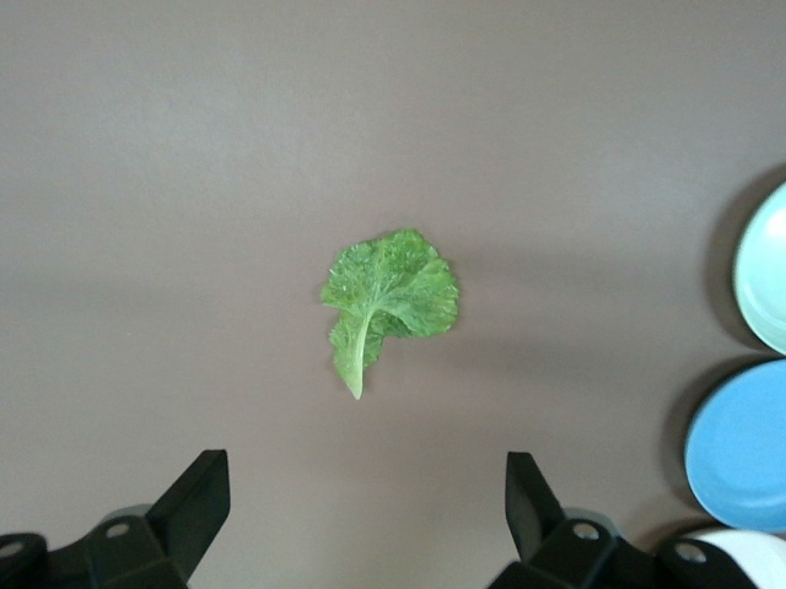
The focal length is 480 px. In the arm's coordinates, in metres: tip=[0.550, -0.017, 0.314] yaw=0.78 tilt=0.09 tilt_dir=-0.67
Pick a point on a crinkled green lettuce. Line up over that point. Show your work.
Crinkled green lettuce: at (391, 287)
Where the gripper would land: (382, 307)
Gap right in the image ≈ 0.009 m
Gap up in the image ≈ 0.019 m
Image right, in the arm's axes = (cos(yaw), sin(yaw)) = (cos(0.78), sin(0.78)) = (0.711, 0.703)
Image up, in the arm's axes = (-sin(yaw), cos(yaw)) = (-0.703, 0.711)
Move = gap right × image right + gap up × image up = 0.009 × (0.711, 0.703) + 0.019 × (-0.703, 0.711) = (-0.007, 0.020) m
New position = tip + move = (0.550, -0.017) + (-0.007, 0.020) = (0.543, 0.003) m
Distance to move = √((-0.007)² + 0.020²) = 0.021 m
Lined up before moving (within 0.02 m)? 0.021 ≥ 0.02, so no
